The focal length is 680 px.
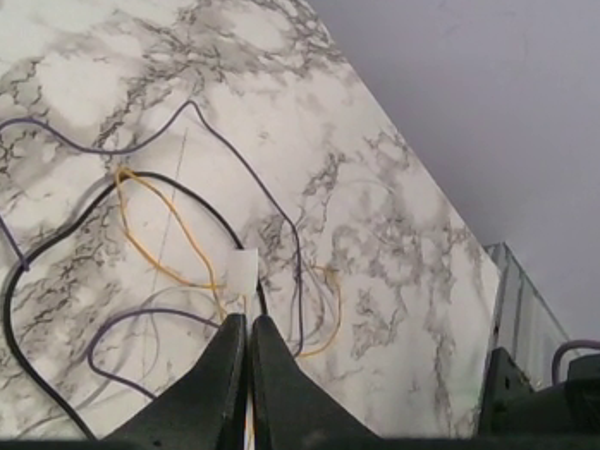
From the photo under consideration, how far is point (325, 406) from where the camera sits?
0.093 meters

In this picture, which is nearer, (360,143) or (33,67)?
(33,67)

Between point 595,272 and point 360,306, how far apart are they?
44.3 centimetres

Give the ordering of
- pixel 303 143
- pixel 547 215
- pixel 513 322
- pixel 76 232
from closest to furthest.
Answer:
pixel 76 232, pixel 303 143, pixel 513 322, pixel 547 215

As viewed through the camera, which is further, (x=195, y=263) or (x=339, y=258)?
(x=339, y=258)

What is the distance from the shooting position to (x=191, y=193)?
37.6 cm

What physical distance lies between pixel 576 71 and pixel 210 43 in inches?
16.44

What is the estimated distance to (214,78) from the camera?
1.519ft

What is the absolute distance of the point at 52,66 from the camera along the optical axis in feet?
1.113

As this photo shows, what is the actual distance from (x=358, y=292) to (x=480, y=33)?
1.279ft

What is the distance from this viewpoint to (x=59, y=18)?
0.363m

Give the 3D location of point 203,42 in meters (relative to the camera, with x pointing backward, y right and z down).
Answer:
(-0.477, -0.069, -0.130)

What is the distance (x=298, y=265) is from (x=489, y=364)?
0.250m

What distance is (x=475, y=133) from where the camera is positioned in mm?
769

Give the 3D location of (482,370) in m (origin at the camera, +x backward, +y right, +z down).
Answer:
(-0.567, 0.151, 0.121)

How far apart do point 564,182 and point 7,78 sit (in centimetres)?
62.1

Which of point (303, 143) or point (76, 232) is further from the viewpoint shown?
point (303, 143)

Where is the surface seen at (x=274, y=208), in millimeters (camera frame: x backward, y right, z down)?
(-438, -17, -10)

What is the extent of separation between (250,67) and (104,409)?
321mm

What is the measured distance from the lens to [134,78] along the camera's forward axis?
390 mm

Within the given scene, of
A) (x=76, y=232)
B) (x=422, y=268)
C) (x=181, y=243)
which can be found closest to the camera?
(x=76, y=232)

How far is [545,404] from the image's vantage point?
1.623 feet

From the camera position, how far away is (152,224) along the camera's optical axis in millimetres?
339
